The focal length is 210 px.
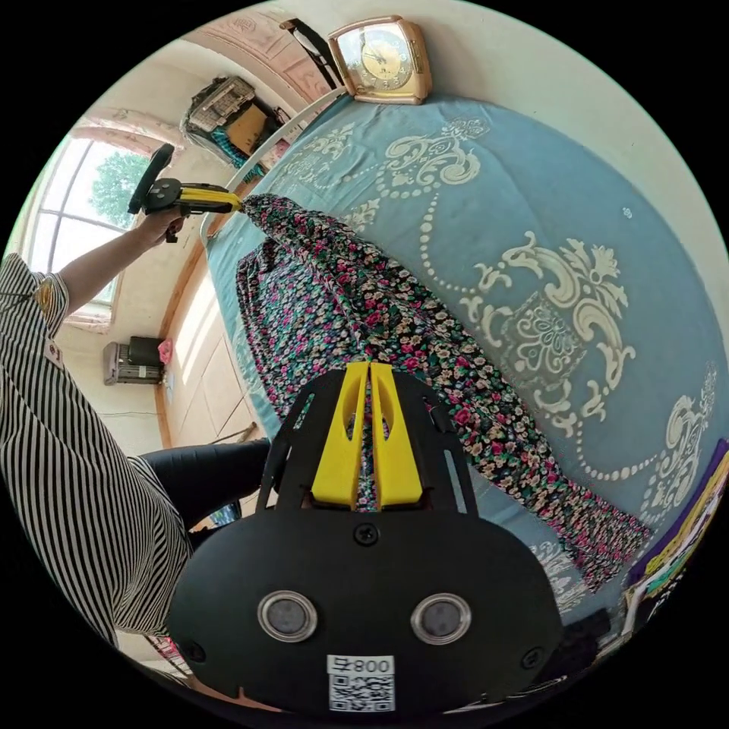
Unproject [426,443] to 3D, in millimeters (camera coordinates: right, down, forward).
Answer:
(22, 26, 75)

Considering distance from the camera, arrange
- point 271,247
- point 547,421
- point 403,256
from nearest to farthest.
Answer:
point 547,421, point 403,256, point 271,247

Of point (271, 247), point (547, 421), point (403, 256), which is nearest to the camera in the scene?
point (547, 421)

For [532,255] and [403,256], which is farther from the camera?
[403,256]

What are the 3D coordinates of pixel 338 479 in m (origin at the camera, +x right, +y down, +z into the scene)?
(-0.009, 0.034, 0.064)

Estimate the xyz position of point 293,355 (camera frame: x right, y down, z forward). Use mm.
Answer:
(-111, -26, 309)

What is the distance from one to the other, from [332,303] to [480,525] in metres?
0.285

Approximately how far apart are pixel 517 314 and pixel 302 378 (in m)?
0.285

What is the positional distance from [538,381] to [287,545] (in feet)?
0.775

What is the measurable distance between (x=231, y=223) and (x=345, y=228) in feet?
1.540

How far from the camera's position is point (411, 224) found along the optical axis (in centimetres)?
23.7

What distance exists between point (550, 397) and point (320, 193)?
468mm

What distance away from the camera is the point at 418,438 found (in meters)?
0.077

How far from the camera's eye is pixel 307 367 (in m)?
0.299

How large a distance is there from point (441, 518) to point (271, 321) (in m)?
0.371

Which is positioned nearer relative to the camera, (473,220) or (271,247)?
(473,220)

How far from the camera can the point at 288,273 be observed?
1.047 feet

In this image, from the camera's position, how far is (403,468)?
0.067 meters

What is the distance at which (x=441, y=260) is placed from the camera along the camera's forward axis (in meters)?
0.221

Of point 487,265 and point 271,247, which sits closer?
point 487,265

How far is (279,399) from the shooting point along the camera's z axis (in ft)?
1.049

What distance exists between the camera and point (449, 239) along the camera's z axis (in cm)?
21.7

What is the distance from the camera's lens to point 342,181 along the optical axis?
11.40 inches
